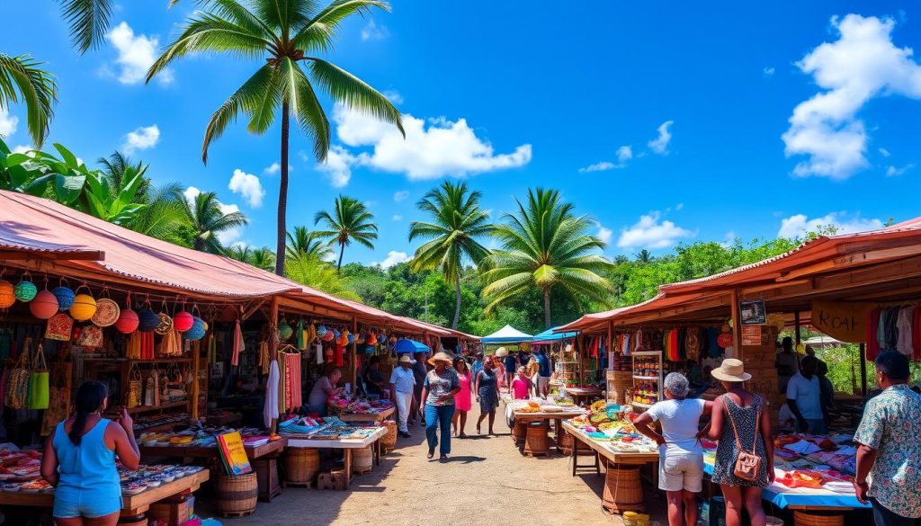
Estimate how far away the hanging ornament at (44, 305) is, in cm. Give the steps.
Endpoints: (44, 289), (44, 320)
True size: about 23.1 cm
Size in the image = 320 - 289 = 31 px
Focal length: about 610 px
Distance = focal length * true size / size in the image = 610 * 23.1 / 31 = 454.5 cm
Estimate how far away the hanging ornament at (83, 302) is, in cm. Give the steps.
Endpoints: (83, 286), (83, 322)
True size: about 29.6 cm
Size in the image = 322 - 286 = 36 px
Distance = focal length * true size / size in the image = 610 * 29.6 / 36 = 501.6 cm
